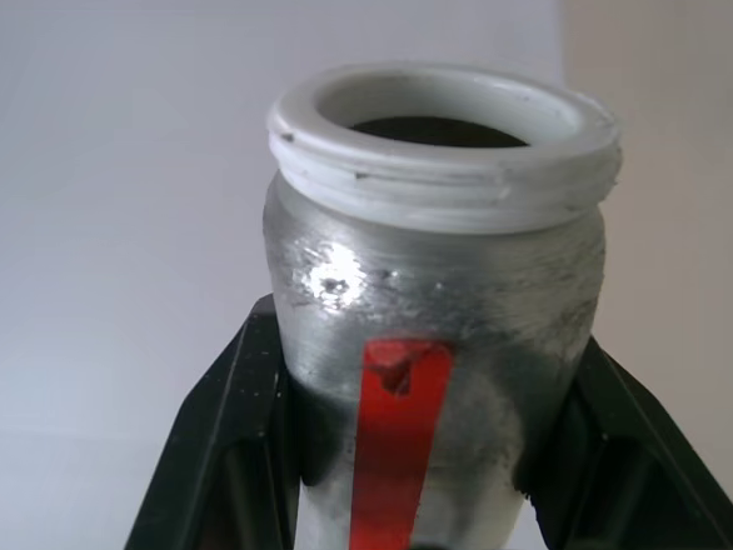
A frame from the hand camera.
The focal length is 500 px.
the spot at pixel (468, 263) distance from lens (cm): 5.3
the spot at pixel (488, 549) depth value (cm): 8.3
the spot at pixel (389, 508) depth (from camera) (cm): 6.9
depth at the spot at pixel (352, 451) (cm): 6.7
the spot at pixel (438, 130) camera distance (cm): 6.9
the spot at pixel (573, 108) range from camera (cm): 6.2
